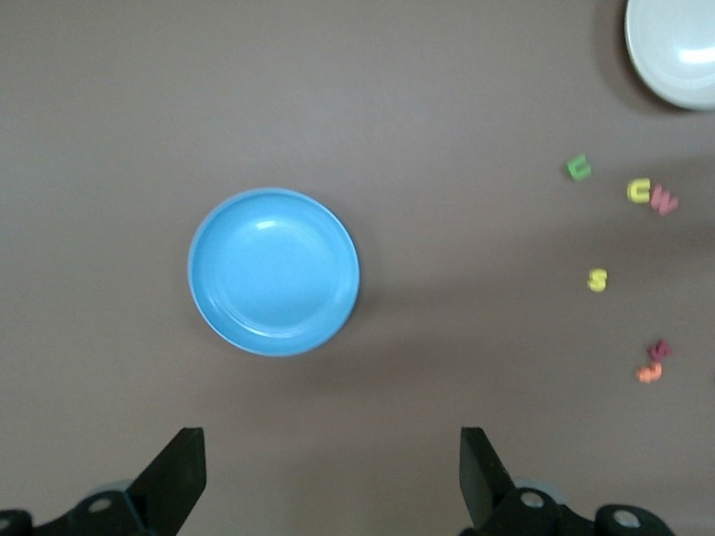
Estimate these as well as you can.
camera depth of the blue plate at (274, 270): 523 millimetres
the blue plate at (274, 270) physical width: 199 millimetres
